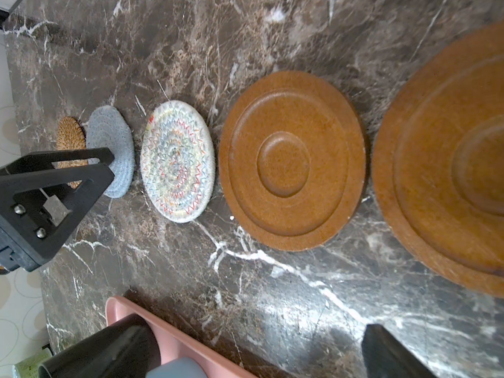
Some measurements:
In the camera picture, the vertical way to aim at the brown wooden rimmed disc at <292, 157> is up.
To center on the brown wooden rimmed disc at <292, 157>, the arm must translate right.
The z-distance from the camera to the brown wooden rimmed disc at <292, 157> is 17 centimetres.
